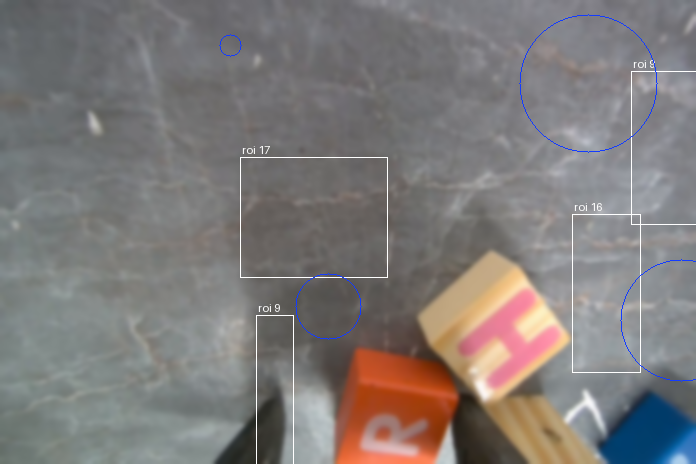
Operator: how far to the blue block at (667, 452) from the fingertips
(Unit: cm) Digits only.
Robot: 10.2
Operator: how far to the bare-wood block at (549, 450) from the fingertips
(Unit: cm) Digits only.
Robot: 5.3
